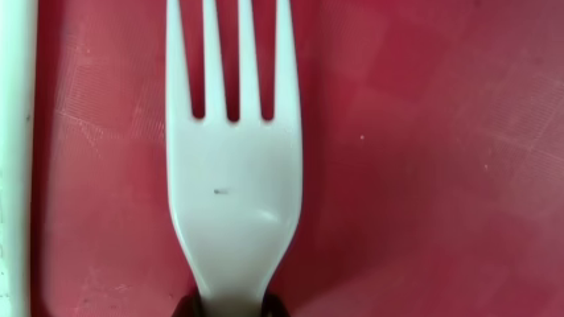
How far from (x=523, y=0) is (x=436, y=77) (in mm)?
19

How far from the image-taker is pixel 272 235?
84mm

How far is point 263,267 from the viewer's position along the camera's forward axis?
0.085 meters

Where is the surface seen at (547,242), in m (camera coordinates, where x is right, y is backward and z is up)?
(0.057, -0.098, -0.018)

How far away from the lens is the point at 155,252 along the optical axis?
3.51 inches

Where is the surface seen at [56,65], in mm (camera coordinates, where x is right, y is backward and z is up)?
(-41, -74, 17)

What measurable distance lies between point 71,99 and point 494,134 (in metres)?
0.081

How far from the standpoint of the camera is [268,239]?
0.274 feet

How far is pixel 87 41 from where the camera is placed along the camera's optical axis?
0.073 meters

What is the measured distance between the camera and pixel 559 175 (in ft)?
0.302

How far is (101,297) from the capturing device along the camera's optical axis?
0.301ft

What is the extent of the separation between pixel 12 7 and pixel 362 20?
0.059 m

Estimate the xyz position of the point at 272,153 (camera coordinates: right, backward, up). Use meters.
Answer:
(-0.002, -0.080, 0.001)

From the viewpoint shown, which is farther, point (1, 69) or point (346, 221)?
point (346, 221)

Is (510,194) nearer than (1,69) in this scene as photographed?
No

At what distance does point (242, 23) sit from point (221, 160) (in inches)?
0.97

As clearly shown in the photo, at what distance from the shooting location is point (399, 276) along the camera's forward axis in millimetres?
97

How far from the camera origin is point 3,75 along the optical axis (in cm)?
6.7

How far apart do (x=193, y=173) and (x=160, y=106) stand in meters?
0.014

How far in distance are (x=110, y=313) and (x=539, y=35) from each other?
103mm
